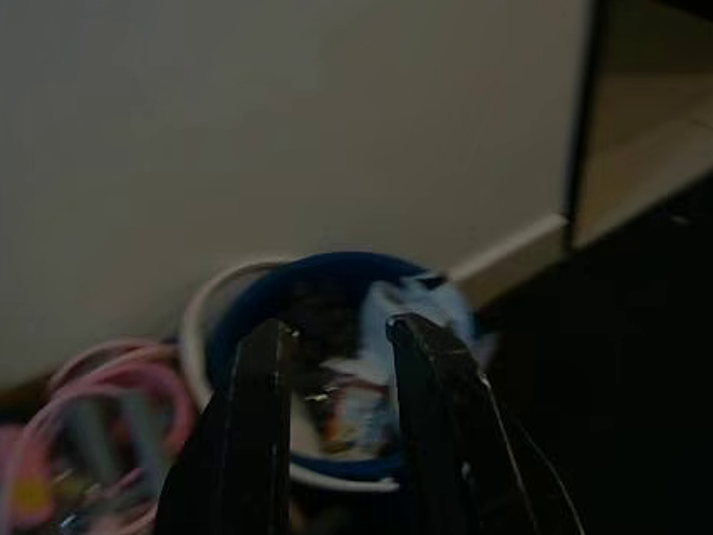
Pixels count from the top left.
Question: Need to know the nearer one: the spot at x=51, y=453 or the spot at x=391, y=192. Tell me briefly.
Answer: The spot at x=51, y=453, it seems.

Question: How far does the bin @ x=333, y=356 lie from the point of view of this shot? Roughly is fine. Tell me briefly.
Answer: About 32 inches from the camera.

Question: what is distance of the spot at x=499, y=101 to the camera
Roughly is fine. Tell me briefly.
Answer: It's about 37 inches away.

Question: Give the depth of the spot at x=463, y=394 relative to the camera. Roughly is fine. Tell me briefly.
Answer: The camera is 3 inches from the spot at x=463, y=394.

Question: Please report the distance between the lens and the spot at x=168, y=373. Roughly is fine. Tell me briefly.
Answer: 30 inches, roughly.

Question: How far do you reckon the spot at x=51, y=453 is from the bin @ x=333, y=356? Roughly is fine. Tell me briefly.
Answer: About 13 inches apart.

